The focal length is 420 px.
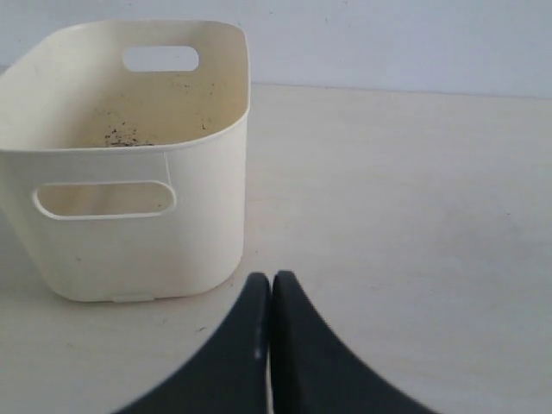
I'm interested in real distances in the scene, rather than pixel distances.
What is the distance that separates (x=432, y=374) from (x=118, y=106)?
390 millimetres

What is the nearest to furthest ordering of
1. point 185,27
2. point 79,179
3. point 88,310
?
point 79,179, point 88,310, point 185,27

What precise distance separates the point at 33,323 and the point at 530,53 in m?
0.657

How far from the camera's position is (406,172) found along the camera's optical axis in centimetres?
46.8

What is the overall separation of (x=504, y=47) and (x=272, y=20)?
0.320 m

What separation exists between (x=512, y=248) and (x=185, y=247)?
0.281 meters

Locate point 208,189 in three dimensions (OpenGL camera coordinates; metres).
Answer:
(-0.041, -0.002, -0.265)

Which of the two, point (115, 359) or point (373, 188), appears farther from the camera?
point (373, 188)

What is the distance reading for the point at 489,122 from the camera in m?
0.562

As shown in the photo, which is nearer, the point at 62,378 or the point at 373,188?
the point at 62,378

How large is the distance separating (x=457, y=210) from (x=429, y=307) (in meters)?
0.130

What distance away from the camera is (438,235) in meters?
0.387

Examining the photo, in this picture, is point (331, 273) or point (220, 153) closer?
point (220, 153)

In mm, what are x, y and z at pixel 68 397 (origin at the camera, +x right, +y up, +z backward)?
(-129, -132, -269)

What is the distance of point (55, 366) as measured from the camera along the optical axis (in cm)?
28.6

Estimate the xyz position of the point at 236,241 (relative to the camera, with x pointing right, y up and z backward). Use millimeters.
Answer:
(-30, -43, -332)

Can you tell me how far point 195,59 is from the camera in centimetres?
66.1

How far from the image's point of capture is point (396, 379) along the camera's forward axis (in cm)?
27.8

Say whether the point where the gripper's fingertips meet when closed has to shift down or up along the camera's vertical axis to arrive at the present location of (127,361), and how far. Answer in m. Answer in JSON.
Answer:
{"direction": "down", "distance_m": 0.086}

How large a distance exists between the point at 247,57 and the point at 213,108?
0.119 metres

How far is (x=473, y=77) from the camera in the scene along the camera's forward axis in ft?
2.027

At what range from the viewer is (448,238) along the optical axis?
0.383 m

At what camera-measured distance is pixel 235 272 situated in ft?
1.151

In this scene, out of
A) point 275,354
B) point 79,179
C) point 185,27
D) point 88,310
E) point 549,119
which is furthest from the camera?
point 549,119

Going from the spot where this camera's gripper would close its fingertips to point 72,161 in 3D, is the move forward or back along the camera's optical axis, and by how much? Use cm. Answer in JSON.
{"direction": "forward", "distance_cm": 11.1}

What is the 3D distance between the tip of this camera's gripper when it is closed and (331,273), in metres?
0.237

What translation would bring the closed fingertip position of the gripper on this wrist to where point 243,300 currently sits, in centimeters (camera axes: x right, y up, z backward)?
(-0.7, 0.6, 2.3)
